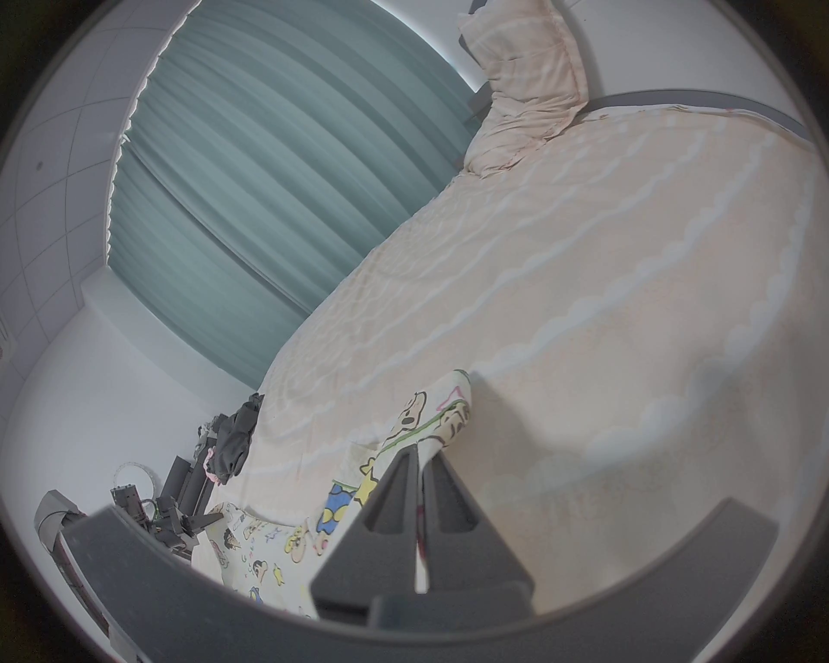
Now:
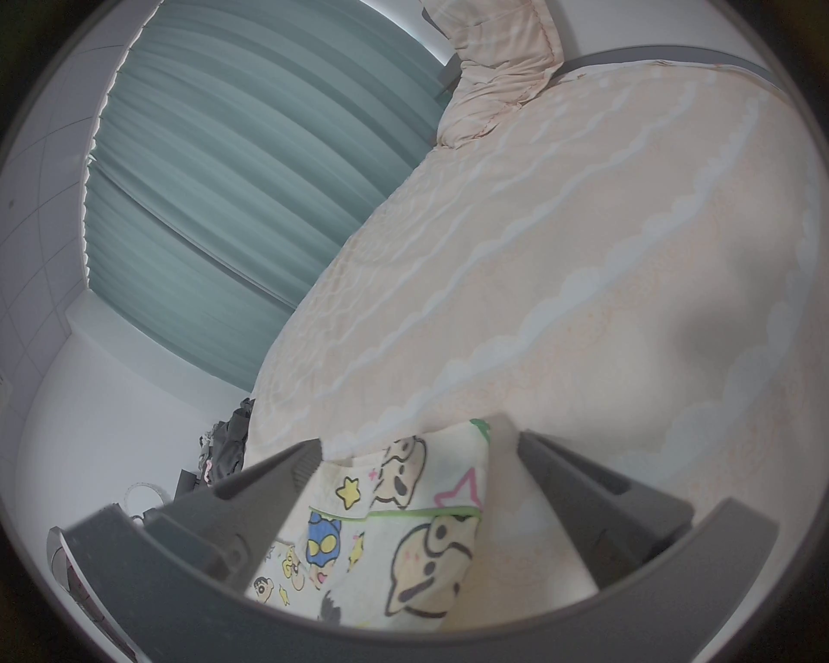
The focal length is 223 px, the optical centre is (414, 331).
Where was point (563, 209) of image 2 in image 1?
[574, 248]
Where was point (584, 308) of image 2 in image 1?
[583, 327]
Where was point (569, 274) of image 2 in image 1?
[574, 301]
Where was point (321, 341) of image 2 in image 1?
[345, 344]
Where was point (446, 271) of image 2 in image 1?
[473, 291]
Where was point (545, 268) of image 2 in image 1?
[556, 296]
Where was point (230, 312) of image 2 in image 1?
[246, 309]
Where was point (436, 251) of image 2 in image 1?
[465, 273]
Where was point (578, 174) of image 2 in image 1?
[590, 219]
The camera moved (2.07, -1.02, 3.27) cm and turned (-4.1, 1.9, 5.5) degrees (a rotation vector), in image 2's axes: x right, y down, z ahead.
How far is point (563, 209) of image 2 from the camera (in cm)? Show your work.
Match in image 1: (574, 248)
Lens distortion: too large to triangulate
Estimated depth: about 12.0 cm
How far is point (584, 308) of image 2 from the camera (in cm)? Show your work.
Match in image 1: (583, 327)
Lens distortion: too large to triangulate
Estimated depth: about 8.6 cm
